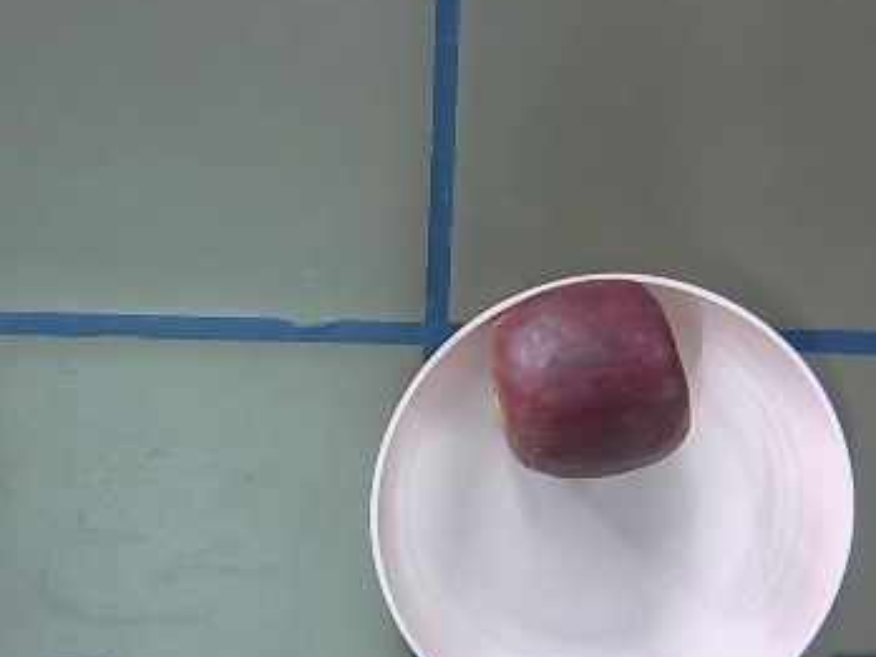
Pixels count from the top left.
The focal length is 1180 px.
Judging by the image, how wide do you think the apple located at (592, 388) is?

about 6.8 centimetres

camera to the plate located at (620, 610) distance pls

about 51.1 centimetres

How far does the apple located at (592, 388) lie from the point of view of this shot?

about 42.9 centimetres

